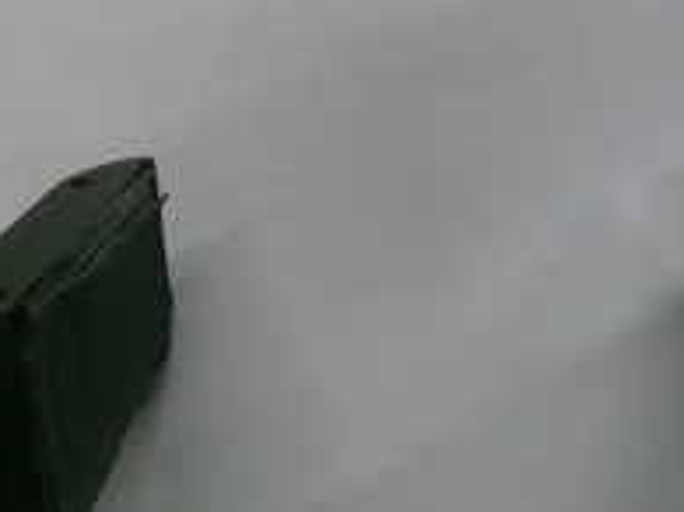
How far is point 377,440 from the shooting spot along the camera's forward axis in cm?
9.7

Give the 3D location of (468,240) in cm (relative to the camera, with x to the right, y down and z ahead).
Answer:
(1.8, -0.2, 10.9)

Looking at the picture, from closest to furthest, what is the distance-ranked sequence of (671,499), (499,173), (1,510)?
(1,510)
(671,499)
(499,173)

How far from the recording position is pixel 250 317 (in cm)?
10.5

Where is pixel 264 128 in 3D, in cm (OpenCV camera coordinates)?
(-1.2, -2.0, 11.8)

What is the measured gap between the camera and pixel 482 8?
0.128m

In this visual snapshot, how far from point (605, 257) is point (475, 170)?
0.023 meters

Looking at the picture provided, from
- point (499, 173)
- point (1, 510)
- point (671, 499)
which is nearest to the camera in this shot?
point (1, 510)

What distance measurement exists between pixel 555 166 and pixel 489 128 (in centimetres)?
1.2

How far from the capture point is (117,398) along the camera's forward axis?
8.2 cm

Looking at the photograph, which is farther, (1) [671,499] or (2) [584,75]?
(2) [584,75]

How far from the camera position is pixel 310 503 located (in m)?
0.094

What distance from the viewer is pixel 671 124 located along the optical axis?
0.117m

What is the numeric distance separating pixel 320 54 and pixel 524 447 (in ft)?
0.228

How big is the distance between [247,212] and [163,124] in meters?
0.021

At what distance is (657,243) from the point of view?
0.108 metres

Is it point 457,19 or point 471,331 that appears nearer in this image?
point 471,331

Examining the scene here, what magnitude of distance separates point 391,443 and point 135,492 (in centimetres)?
3.2

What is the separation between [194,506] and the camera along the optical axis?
94mm

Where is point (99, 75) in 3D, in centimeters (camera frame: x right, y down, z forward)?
(-3.9, -2.9, 12.4)

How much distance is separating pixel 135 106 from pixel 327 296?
0.045m

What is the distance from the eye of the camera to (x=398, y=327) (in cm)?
10.3

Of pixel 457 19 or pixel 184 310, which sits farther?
pixel 457 19
